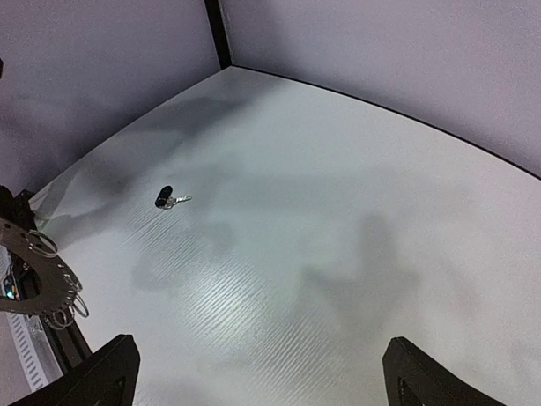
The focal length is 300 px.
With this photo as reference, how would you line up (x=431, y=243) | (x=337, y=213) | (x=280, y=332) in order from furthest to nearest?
(x=337, y=213), (x=431, y=243), (x=280, y=332)

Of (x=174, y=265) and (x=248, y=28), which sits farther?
(x=248, y=28)

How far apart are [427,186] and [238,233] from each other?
0.310 meters

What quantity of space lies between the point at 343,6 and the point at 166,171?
1.693ft

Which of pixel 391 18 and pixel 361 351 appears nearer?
pixel 361 351

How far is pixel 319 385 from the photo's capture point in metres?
0.279

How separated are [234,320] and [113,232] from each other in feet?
0.894

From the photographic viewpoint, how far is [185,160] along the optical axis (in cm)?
57.1

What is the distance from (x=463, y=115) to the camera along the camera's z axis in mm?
517

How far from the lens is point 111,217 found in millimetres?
490

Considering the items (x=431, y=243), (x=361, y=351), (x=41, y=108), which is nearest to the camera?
(x=361, y=351)

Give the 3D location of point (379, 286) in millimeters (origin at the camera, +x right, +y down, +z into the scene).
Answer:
(135, 103, 347)

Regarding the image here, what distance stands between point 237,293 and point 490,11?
2.016ft

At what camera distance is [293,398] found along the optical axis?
27.2cm

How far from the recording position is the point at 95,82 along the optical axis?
2.096ft

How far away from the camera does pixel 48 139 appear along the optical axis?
60.9 centimetres

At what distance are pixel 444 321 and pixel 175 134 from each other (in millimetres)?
618

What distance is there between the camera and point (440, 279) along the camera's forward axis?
0.336m

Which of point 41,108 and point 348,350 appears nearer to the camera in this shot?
point 348,350

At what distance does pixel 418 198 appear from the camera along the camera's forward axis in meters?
0.431

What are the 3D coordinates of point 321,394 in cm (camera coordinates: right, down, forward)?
(5.5, 20.1, 27.1)

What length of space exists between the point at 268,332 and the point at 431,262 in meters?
0.227

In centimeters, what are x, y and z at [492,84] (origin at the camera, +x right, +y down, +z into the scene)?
(42.0, -22.2, 43.0)
